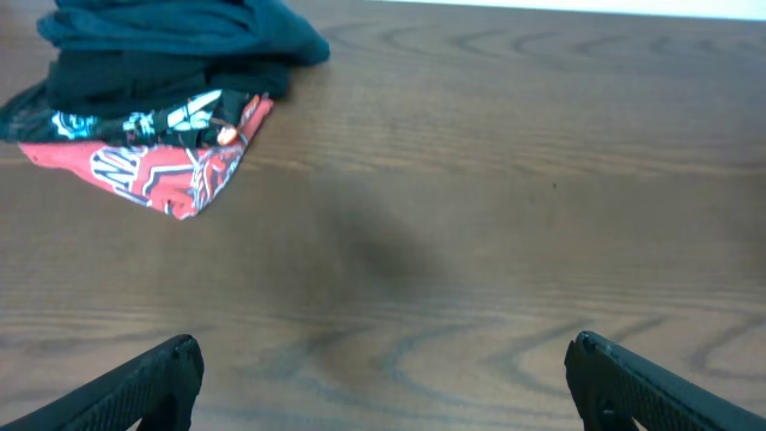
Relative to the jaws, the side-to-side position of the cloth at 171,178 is 22.3 cm left.
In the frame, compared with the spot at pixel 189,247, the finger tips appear lower.
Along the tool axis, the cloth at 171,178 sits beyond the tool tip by 30.6 cm.
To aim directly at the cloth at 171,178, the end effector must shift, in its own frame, down.
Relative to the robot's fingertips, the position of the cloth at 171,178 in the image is higher.
